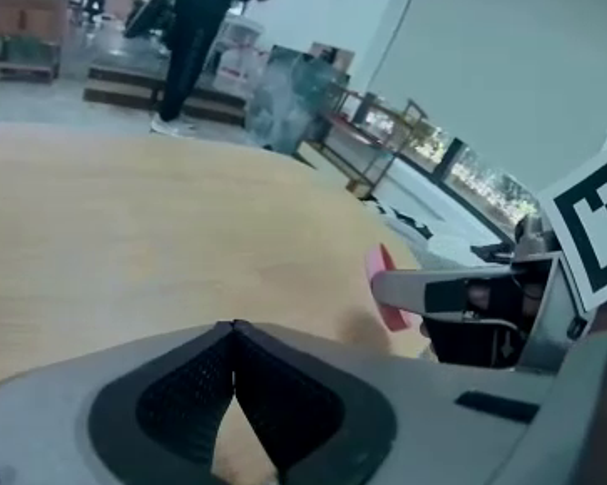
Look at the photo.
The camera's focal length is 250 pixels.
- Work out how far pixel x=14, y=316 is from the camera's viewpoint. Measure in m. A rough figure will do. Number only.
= 0.1
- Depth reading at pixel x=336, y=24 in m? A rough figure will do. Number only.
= 1.8
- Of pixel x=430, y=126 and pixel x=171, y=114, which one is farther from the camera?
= pixel x=430, y=126
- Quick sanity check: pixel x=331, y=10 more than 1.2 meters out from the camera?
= Yes.
